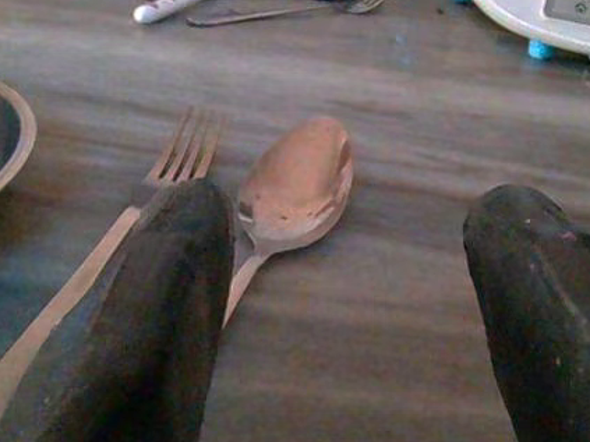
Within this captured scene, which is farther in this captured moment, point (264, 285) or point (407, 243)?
point (407, 243)

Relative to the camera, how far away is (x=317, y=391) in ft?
0.510

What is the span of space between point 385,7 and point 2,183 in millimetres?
362

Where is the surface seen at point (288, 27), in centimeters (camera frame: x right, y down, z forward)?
(-0.5, -13.7, 38.8)

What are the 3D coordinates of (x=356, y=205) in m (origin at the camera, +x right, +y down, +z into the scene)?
(0.024, -0.006, 0.224)

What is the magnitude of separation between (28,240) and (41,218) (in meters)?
0.012

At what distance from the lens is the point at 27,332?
0.511ft

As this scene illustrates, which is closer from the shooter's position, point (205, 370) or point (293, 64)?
point (205, 370)

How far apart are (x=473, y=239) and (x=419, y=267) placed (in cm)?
10.4

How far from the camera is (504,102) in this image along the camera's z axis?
0.323 metres

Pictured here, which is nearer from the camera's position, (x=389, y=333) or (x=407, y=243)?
(x=389, y=333)

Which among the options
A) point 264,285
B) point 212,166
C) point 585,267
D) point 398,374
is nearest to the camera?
point 585,267

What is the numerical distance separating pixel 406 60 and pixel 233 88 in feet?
0.415

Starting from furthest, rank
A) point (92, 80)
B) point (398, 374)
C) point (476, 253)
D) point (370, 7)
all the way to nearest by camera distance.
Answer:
point (370, 7), point (92, 80), point (398, 374), point (476, 253)

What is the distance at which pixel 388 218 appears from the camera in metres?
0.220

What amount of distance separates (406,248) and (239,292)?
6.5cm

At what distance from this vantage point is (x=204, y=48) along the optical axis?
343mm

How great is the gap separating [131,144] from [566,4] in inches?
11.71

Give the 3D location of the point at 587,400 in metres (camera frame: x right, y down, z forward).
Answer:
(0.032, 0.019, 0.061)

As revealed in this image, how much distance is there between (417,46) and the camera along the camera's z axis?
384 mm

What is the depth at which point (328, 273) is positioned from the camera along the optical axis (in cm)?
19.2

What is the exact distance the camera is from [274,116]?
0.278 meters

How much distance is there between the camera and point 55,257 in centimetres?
18.5
